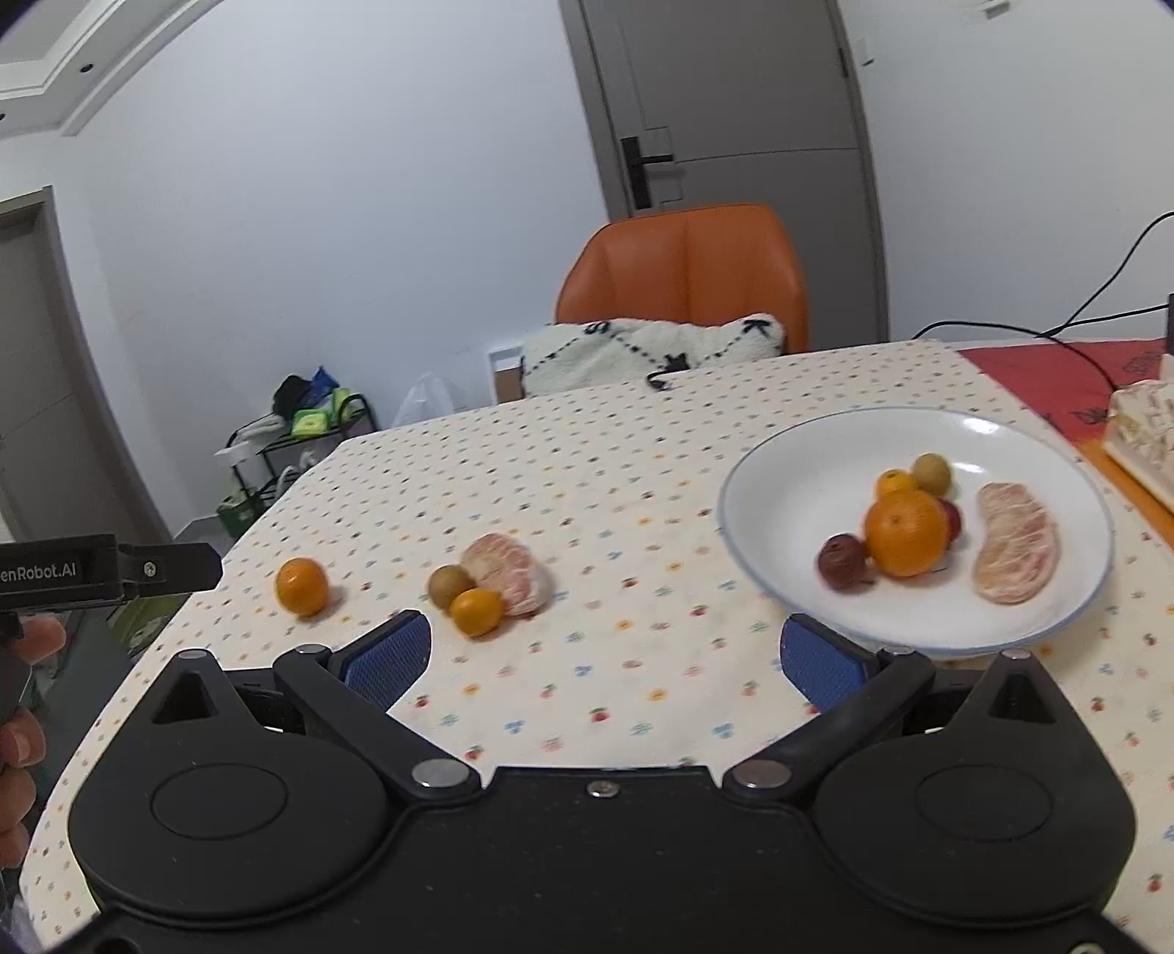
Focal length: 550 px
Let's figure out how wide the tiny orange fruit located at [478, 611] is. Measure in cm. 2.8 centimeters
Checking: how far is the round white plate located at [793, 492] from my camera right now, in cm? 29.5 centimeters
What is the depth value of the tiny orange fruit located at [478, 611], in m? 0.266 meters
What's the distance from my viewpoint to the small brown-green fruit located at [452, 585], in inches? 11.2 inches
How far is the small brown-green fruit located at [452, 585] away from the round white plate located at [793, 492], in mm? 195 millimeters
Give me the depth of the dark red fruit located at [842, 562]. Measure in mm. 227 millimeters
